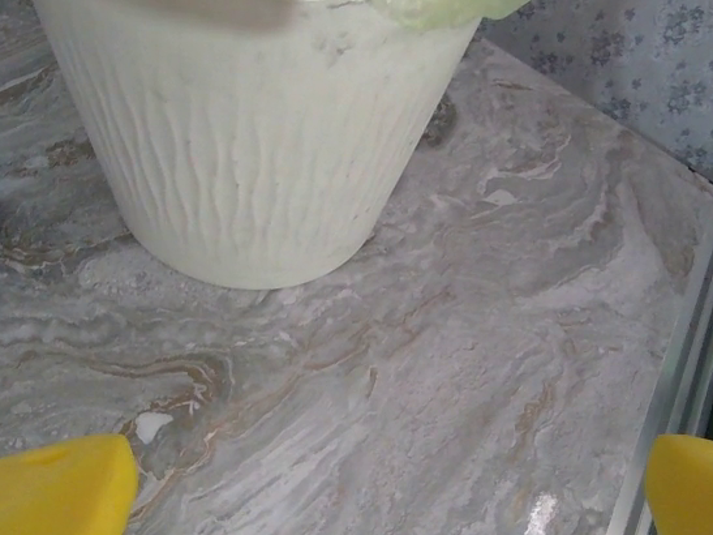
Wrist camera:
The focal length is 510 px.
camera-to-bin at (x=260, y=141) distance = 25 cm
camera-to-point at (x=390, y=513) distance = 33 cm
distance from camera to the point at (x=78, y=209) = 40 cm
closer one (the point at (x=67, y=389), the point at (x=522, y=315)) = the point at (x=67, y=389)
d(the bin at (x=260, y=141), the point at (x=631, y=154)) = 50 cm
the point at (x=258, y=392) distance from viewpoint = 35 cm
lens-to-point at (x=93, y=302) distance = 36 cm
